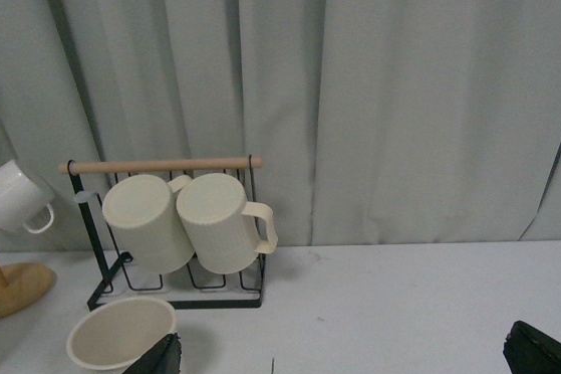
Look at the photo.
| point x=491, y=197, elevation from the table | 90 millimeters |
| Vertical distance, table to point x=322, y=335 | 0 millimeters |
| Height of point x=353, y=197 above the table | 95 millimeters |
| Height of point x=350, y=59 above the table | 284 millimeters |
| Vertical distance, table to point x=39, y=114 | 228 millimeters |
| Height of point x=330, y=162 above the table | 153 millimeters |
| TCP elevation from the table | 267 millimeters |
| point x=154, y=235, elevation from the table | 132 millimeters |
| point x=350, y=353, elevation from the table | 0 millimeters |
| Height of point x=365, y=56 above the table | 286 millimeters |
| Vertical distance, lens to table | 338 millimeters |
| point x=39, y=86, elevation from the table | 261 millimeters |
